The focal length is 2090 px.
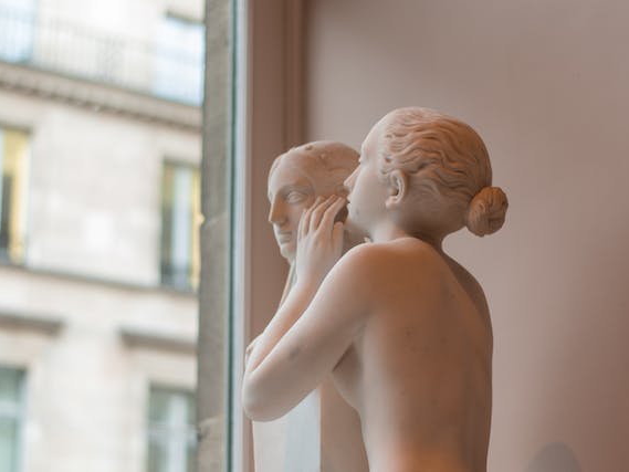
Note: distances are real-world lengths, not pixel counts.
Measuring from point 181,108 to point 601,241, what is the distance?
337 cm

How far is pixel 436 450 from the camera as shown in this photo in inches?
116

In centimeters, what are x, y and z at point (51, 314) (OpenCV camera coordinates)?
(-91, 27, 723)

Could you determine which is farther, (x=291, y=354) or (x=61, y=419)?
(x=61, y=419)

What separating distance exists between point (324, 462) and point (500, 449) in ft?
1.87

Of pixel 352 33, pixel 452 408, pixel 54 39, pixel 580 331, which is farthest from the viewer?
pixel 54 39

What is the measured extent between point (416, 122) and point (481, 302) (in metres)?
0.30

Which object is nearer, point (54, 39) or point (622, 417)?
point (622, 417)

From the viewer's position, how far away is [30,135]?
6934 mm

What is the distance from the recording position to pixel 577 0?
375cm

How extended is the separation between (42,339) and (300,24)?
2.53m

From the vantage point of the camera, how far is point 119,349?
24.8 feet

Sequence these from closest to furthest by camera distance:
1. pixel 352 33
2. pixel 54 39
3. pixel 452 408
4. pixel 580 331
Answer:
pixel 452 408 < pixel 580 331 < pixel 352 33 < pixel 54 39

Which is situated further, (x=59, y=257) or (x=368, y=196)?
(x=59, y=257)

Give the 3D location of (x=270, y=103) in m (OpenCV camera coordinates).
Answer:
(-0.10, -0.29, 4.58)

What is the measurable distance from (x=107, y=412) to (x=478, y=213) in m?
4.22

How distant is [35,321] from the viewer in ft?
23.2

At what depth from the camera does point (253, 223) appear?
4.41 m

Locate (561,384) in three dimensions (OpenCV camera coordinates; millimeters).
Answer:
(420, 253, 3561)

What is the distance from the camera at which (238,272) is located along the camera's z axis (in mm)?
4387

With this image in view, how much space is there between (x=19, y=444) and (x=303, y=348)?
3.28 m

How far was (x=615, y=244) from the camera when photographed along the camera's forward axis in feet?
11.5

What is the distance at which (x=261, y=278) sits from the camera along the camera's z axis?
4374mm
